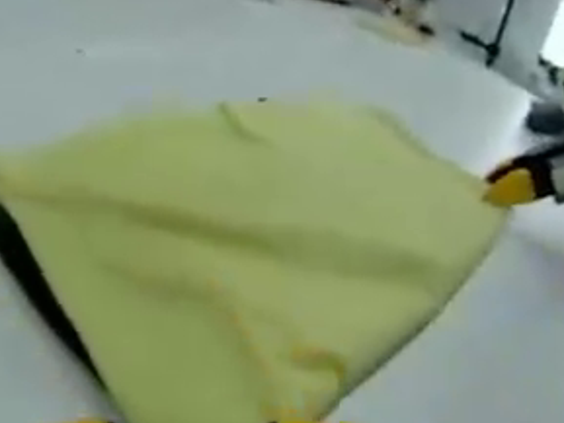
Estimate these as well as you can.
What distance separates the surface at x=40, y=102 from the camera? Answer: 27.4 centimetres
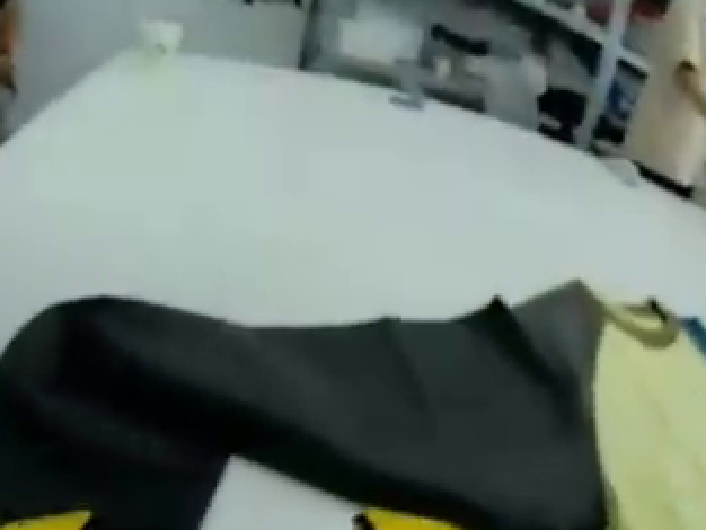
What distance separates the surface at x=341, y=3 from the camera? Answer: 187.1 centimetres
